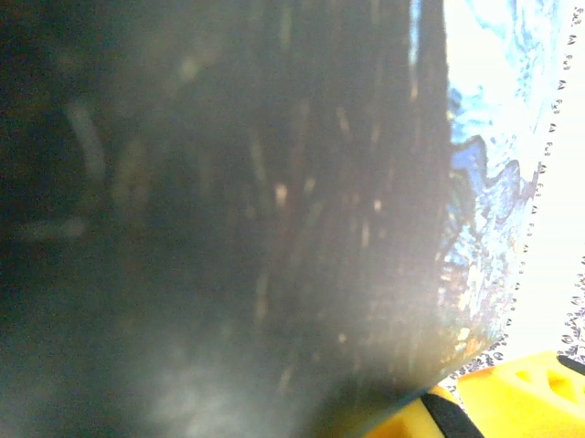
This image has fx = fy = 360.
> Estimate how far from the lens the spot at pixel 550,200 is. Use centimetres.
51.8
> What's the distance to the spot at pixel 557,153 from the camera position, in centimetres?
51.0
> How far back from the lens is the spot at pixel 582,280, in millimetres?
503
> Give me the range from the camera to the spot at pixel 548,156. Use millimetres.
517
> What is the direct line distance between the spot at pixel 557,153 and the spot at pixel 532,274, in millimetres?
180
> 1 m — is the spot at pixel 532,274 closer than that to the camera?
Yes.
